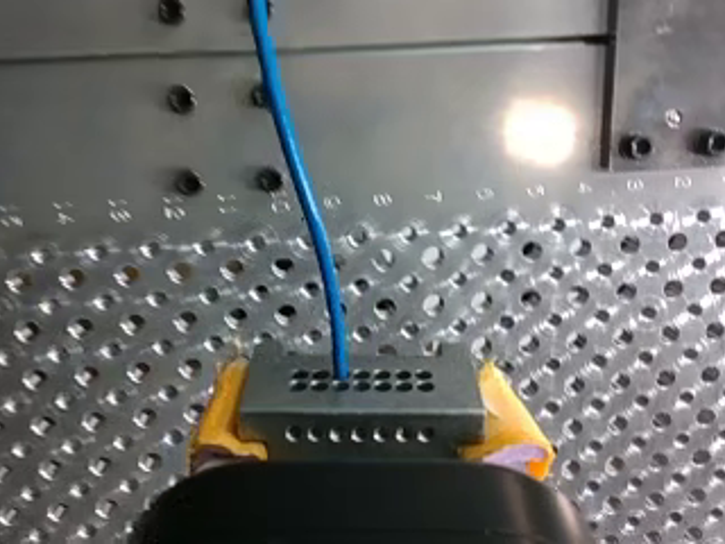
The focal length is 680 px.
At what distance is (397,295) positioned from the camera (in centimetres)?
27.6

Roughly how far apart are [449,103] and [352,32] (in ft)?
0.145

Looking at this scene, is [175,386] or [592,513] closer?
[175,386]

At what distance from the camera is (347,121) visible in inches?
10.18

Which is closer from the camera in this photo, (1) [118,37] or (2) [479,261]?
(1) [118,37]

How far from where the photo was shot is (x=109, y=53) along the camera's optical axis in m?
0.245

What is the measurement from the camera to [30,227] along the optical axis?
0.840ft

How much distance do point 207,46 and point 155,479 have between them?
0.573ft

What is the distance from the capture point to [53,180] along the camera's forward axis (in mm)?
253

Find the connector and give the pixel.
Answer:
(363, 400)

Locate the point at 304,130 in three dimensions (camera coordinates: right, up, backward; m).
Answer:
(-0.022, 0.053, -0.258)

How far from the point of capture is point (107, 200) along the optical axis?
257 millimetres

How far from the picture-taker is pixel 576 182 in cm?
27.2

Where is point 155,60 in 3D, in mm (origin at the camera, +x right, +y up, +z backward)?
(-75, 76, -247)

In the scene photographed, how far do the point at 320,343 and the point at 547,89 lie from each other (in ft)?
0.434

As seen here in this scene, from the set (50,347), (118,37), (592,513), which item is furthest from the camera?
(592,513)

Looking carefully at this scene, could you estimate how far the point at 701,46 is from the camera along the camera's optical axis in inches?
10.25

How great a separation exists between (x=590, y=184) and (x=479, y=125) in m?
0.051

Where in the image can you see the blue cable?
(306, 193)
